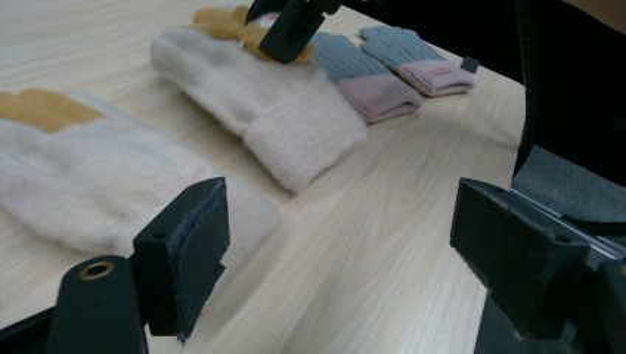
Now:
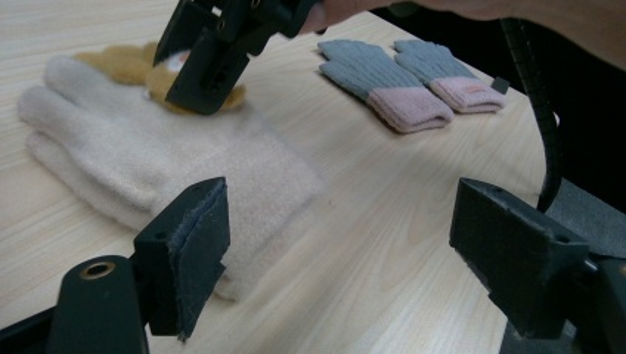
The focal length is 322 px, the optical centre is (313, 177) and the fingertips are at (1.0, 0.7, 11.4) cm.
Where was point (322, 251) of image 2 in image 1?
[290, 254]
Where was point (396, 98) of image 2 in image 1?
[361, 87]
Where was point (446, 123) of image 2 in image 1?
[415, 108]
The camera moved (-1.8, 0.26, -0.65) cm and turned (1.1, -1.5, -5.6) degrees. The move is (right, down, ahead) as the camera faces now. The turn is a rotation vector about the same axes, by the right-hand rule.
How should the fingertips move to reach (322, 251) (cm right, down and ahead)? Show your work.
Match in image 1: (290, 254)
Lens distortion: small
With the camera's turn undone = (290, 254) rotated by (-1.1, 1.5, 5.6) degrees = (291, 258)
Parallax in x = 291 - 322 = -31 px
Pixels from centre = 291 - 313 = -22 px
Depth = (focal length * move right - pixels from centre * move ahead) / parallax = (322 * (-1.8) - (-22) * (-0.65)) / (-31) = (-579.6 - 14.3) / (-31) = -593.9 / (-31) = 19.2 cm
Right of the camera = (x - centre x) * depth / focal length = (322 - 313) * 19.2 / 322 = 0.5 cm
Down from the camera = (y - centre y) * depth / focal length = (251 - 177) * 19.2 / 322 = 4.4 cm
Offset = (right, down, depth) - fingertips = (0.5, 4.4, 19.2) - (1.0, 0.7, 11.4) = (-0.5, 3.7, 7.8) cm
Between the fingers? no
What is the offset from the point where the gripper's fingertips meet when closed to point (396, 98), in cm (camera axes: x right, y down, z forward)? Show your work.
Match in image 1: (361, 87)
Lens distortion: small
With the camera's turn undone = (361, 87) rotated by (-1.1, 1.5, 5.6) degrees = (378, 99)
Parallax in x = 378 - 396 = -18 px
Pixels from centre = 378 - 313 = 65 px
Depth = (focal length * move right - pixels from centre * move ahead) / parallax = (322 * (-1.8) - 65 * (-0.65)) / (-18) = (-579.6 - (-42.25)) / (-18) = -537.35 / (-18) = 29.9 cm
Right of the camera = (x - centre x) * depth / focal length = (396 - 313) * 29.9 / 322 = 7.7 cm
Down from the camera = (y - centre y) * depth / focal length = (98 - 177) * 29.9 / 322 = -7.3 cm
Offset = (right, down, depth) - fingertips = (7.7, -7.3, 29.9) - (1.0, 0.7, 11.4) = (6.7, -8.0, 18.5) cm
Between the fingers? no
